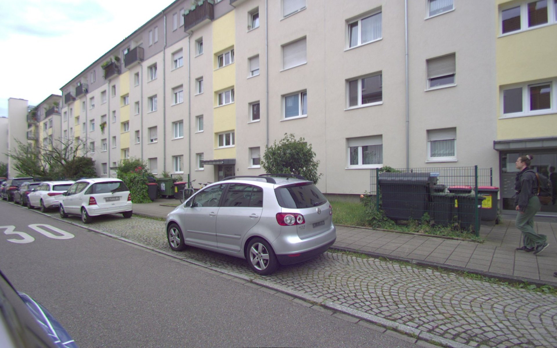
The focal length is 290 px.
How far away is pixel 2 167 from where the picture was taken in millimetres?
63858

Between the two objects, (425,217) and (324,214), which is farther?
(425,217)

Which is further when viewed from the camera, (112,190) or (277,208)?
(112,190)

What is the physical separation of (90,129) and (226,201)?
39.3 meters

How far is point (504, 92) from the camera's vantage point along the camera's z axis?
10.0 metres

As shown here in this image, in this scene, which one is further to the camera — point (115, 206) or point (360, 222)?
point (115, 206)

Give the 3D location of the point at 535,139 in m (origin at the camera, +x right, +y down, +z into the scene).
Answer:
(7.66, -0.95, 8.47)

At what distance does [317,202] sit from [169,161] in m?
21.3

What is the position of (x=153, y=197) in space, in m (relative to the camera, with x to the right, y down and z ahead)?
(-7.07, 1.42, 16.93)

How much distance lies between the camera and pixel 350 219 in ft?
27.0

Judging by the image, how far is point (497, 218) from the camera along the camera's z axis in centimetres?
774

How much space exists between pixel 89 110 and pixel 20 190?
21876mm

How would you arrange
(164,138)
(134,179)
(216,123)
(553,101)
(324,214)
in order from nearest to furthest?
(324,214)
(553,101)
(134,179)
(216,123)
(164,138)

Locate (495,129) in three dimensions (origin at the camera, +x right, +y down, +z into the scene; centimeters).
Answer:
(755, -146, 987)

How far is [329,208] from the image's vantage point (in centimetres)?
513

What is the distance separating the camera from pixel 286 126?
15876 mm

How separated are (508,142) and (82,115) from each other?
44.8 m

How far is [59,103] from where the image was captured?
167 ft

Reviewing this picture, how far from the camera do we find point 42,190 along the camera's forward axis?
1429 centimetres

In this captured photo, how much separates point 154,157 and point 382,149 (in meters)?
20.0

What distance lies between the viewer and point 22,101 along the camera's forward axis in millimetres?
55291

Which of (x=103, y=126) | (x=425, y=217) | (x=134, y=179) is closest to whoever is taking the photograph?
(x=425, y=217)

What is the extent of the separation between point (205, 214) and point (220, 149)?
14.5 m
